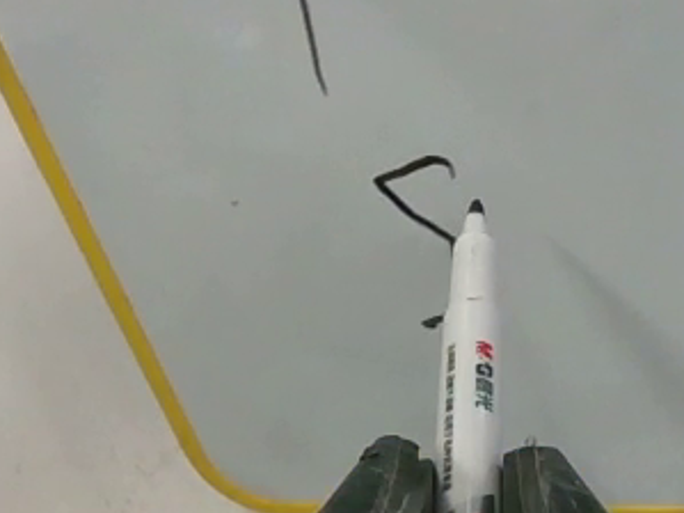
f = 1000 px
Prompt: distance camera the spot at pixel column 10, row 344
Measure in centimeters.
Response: 42.7

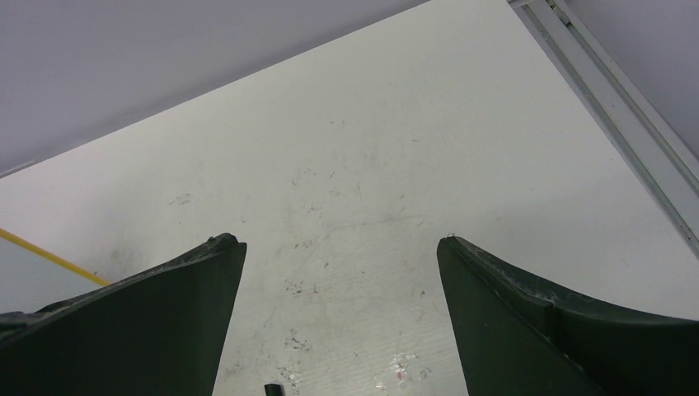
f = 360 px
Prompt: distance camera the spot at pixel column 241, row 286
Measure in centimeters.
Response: 40.9

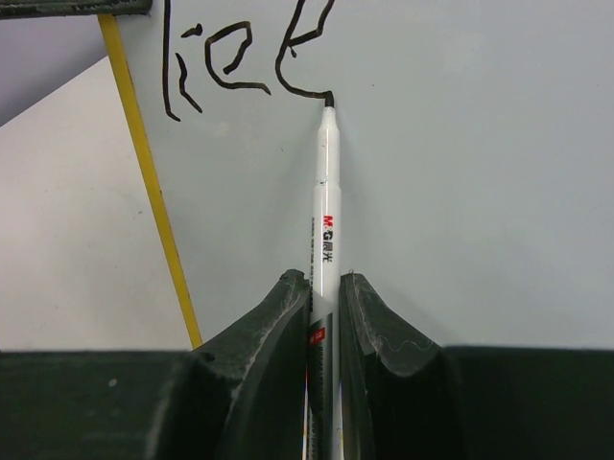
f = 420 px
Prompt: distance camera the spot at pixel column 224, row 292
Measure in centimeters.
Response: 20.4

